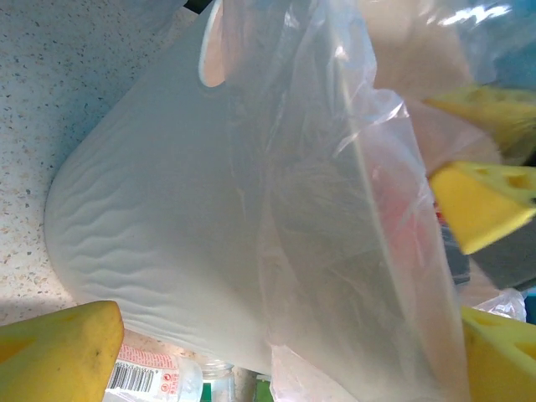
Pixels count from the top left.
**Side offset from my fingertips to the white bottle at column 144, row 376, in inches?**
left: 4.1

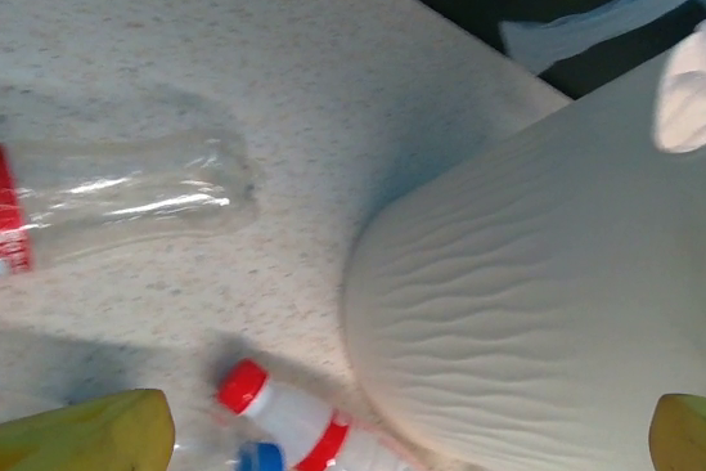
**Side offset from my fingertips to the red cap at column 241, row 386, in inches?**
left: 3.8

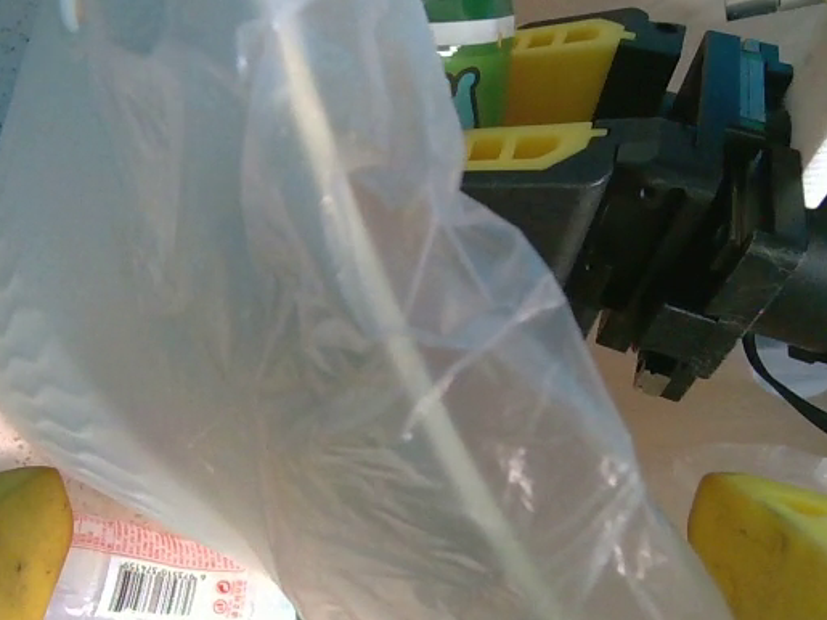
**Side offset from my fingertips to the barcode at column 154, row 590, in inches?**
left: 3.6

